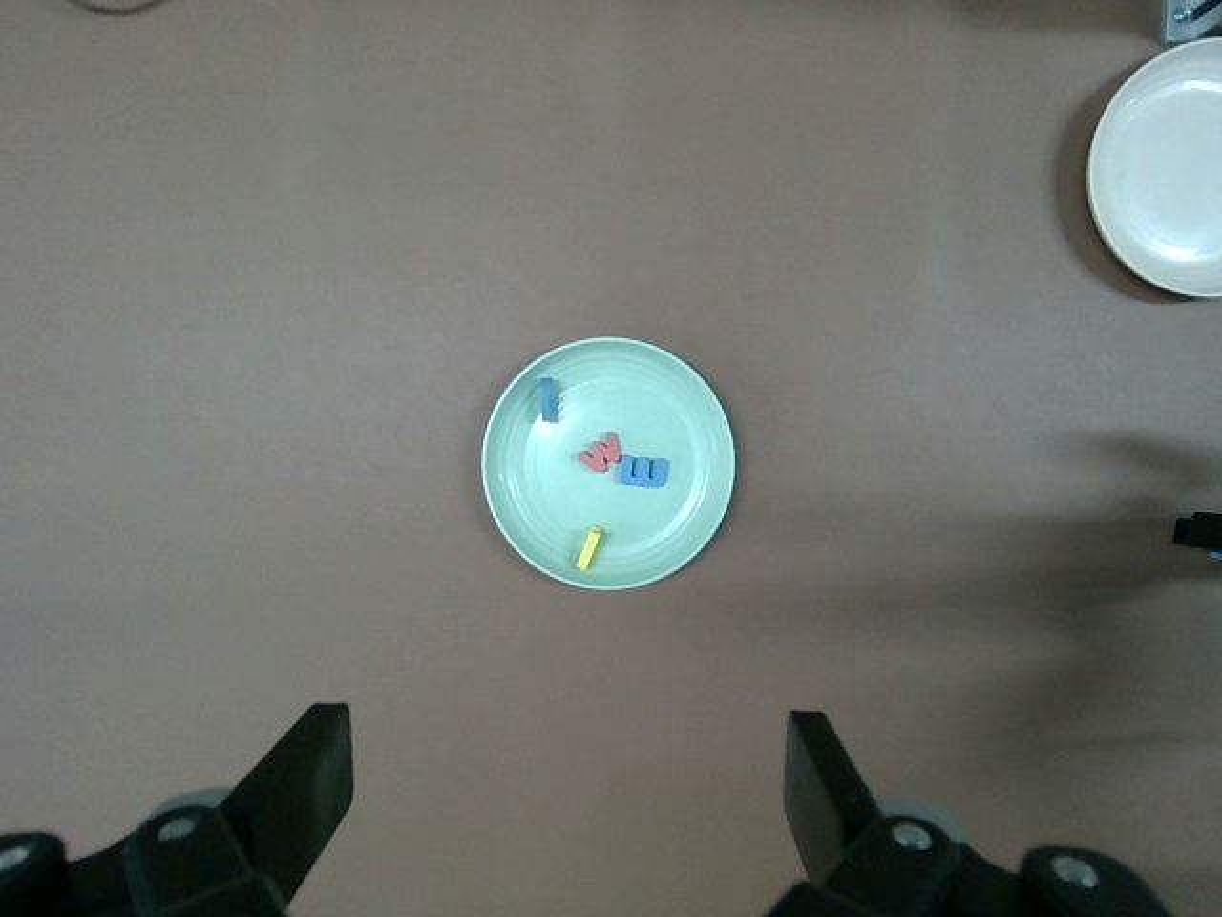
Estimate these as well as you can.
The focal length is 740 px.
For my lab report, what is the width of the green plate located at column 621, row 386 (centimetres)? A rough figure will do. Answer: roughly 20 centimetres
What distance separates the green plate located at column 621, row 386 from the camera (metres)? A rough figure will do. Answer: Roughly 0.60 metres.
